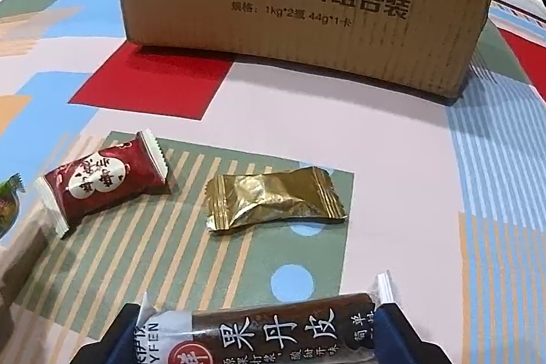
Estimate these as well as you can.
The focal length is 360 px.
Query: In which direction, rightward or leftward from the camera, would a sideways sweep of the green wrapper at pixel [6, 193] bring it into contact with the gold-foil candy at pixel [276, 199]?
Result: rightward
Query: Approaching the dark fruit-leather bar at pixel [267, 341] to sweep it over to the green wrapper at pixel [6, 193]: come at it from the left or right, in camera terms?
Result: right
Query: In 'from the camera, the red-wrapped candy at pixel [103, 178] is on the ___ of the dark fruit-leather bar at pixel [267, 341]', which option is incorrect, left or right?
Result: right
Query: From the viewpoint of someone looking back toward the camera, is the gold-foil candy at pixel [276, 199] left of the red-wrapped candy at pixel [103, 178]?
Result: yes
